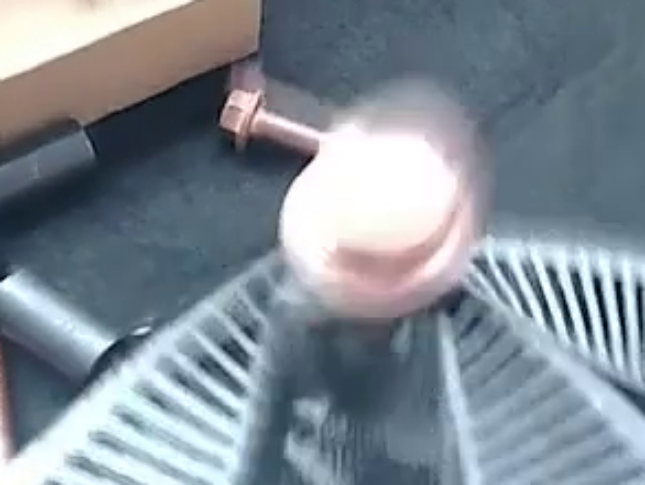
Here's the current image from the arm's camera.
The difference in camera distance, point 531,102 minus point 476,408, is 216 mm.
As the crow flies, point 45,219 to point 379,274 is 181 mm.
In this image, the depth of point 78,356 is roughly 266 mm.
The estimated depth of point 289,38 from the camera is 312 mm.
The range offset of point 602,34 beyond point 45,219 is 52 mm.
From the look of it, point 379,274 is 119 mm from the camera.
Point 78,356 lies at a distance from point 476,408 of about 181 mm.
